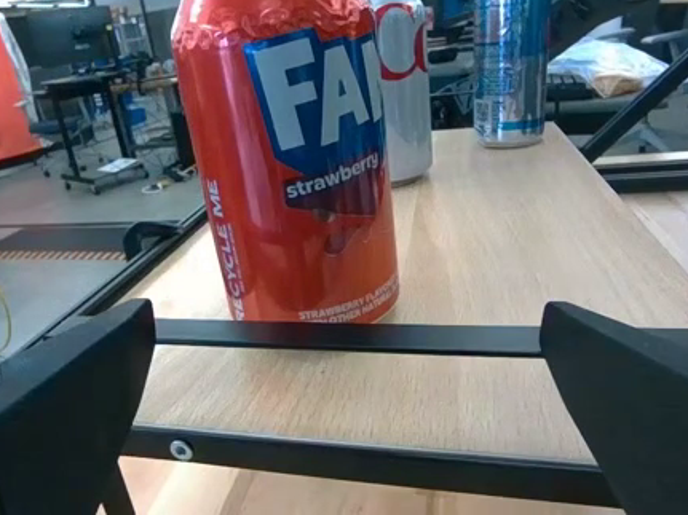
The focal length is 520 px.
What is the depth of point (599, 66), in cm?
108.0
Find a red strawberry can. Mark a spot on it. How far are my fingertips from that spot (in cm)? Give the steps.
Where the fingertips would meet: pixel (350, 323), depth: about 11.0 cm
Red strawberry can: pixel (291, 149), depth: about 17.6 cm
Ahead = object depth - fingertip depth = 17.6 - 11.0 = 6.6 cm
Right of the fingertips: about -1.4 cm
Down from the fingertips: about -4.8 cm
Total distance = sqrt(ahead^2 + right^2 + down^2) = sqrt(6.6^2 + (-1.4)^2 + (-4.8)^2) = 8.3 cm
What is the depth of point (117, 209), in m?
4.010
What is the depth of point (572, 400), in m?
0.097
